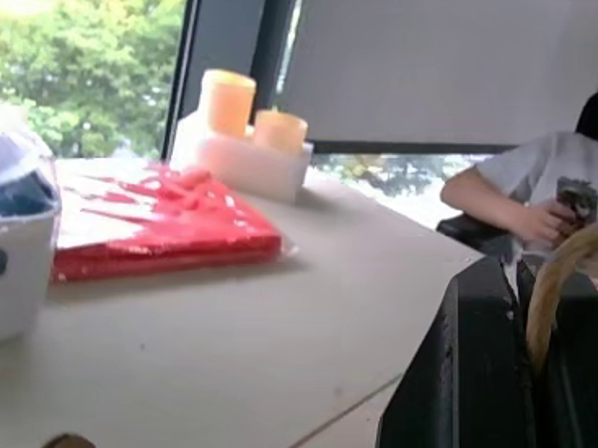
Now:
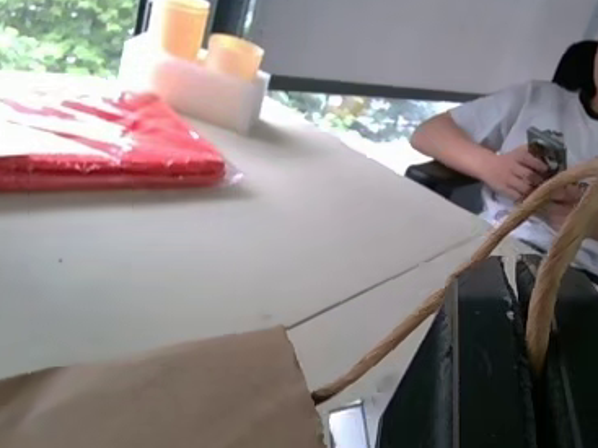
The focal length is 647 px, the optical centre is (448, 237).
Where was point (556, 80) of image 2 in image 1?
[580, 130]
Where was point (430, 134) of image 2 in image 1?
[459, 188]
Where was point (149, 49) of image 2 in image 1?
[199, 129]
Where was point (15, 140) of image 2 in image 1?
[91, 229]
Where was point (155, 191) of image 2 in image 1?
[218, 268]
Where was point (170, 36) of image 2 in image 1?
[219, 115]
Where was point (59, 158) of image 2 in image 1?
[132, 244]
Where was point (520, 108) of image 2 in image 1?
[547, 159]
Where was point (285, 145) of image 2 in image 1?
[331, 213]
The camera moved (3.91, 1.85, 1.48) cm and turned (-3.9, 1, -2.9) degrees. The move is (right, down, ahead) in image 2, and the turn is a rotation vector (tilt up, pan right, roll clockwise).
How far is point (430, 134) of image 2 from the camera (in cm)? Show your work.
Match in image 1: (459, 188)
Lens distortion: small
Without the rotation = (459, 188) rotated by (3.9, -1, 2.9) degrees = (451, 144)
Parallax in x = 451 - 430 = 21 px
Pixels from centre = 451 - 448 = 3 px
Depth = (focal length * move right - pixels from centre * move ahead) / parallax = (647 * 3.91 - 3 * 1.48) / 21 = (2529.77 - 4.44) / 21 = 2525.33 / 21 = 120.3 cm
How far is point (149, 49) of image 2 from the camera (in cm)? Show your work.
Match in image 1: (199, 129)
Lens distortion: small
Without the rotation = (199, 129) rotated by (3.9, -1, 2.9) degrees = (189, 69)
Parallax in x = 189 - 149 = 40 px
Pixels from centre = 189 - 448 = -259 px
Depth = (focal length * move right - pixels from centre * move ahead) / parallax = (647 * 3.91 - (-259) * 1.48) / 40 = (2529.77 - (-383.32)) / 40 = 2913.09 / 40 = 72.8 cm
